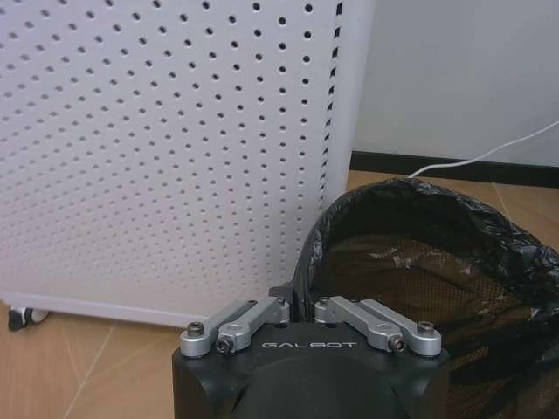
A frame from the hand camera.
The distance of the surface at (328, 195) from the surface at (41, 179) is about 0.307 m.
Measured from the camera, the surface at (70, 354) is 0.587 m away.
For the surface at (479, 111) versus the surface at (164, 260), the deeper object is the surface at (479, 111).
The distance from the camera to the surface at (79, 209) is 0.394 m.
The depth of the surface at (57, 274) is 0.506 m.
